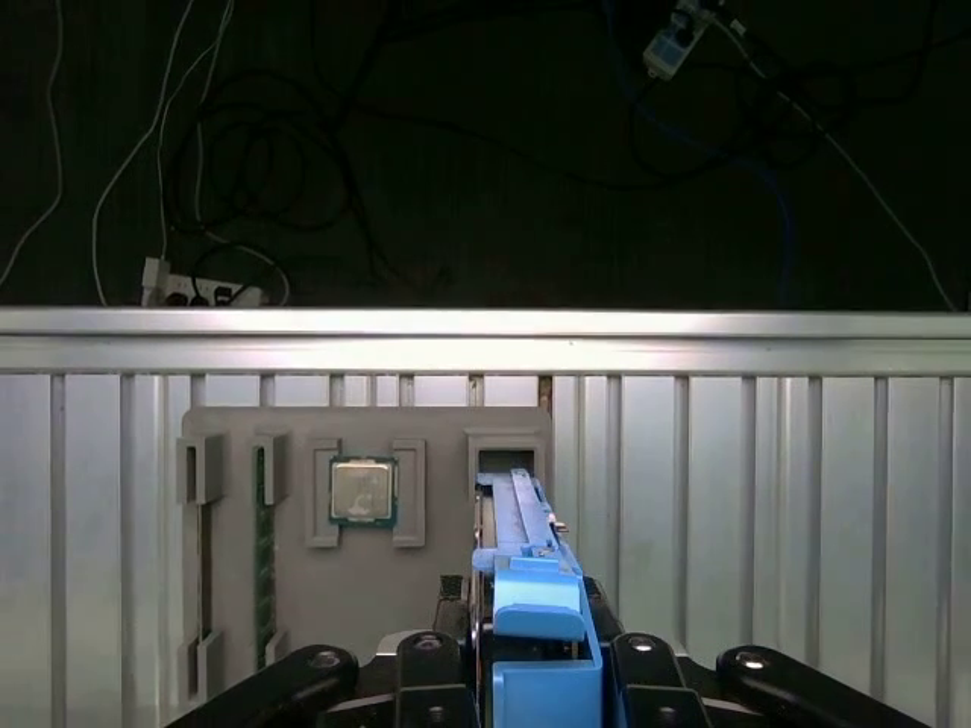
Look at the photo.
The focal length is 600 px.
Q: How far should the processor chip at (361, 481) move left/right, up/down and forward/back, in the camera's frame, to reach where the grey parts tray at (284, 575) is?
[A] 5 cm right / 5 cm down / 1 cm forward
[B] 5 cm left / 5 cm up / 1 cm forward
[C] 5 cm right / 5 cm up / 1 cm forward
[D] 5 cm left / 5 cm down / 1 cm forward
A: D
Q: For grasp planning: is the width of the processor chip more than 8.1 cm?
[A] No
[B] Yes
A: A
